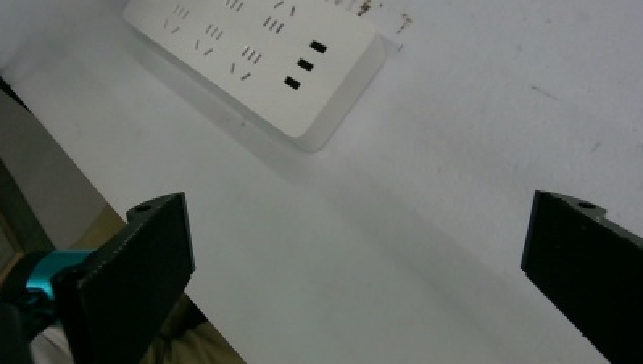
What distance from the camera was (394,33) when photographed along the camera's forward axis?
9.35 inches

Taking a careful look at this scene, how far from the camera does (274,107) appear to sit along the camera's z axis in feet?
0.725

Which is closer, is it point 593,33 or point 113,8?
point 593,33

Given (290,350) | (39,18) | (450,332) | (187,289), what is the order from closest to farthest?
(450,332)
(290,350)
(187,289)
(39,18)

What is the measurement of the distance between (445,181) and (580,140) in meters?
0.072

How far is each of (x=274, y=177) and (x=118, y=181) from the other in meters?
0.147

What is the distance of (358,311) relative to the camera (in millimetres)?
204

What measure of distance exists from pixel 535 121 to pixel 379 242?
0.365ft

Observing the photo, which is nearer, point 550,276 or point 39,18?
point 550,276

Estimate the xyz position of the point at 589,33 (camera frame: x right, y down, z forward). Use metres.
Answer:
(0.150, -0.084, 0.197)

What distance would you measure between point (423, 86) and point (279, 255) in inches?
5.60

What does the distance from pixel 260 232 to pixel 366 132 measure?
0.097 metres

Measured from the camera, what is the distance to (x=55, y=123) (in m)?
0.338

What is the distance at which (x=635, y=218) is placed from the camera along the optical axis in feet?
0.562

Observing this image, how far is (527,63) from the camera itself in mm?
204

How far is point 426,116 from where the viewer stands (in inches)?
8.56

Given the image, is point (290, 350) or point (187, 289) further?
point (187, 289)

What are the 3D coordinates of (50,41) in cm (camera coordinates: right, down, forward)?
(-29.1, -15.1, 37.1)

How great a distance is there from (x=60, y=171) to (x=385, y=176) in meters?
1.492

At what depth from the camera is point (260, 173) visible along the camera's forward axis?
248 millimetres

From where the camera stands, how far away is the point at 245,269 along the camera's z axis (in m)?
0.235

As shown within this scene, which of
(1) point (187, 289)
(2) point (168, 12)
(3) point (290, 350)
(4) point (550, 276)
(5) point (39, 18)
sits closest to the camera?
(4) point (550, 276)

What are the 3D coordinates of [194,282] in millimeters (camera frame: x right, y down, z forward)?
(-90, 71, 245)
